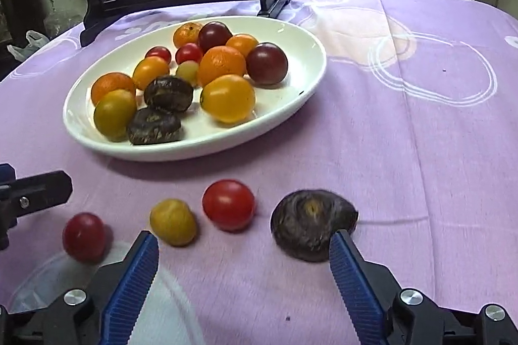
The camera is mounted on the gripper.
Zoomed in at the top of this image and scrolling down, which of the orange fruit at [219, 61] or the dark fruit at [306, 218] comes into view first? The orange fruit
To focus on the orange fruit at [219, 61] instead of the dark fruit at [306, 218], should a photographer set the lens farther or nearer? Farther
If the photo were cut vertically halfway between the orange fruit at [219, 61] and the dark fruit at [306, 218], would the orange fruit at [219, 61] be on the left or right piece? Left
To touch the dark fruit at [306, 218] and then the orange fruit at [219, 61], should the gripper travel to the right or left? Left
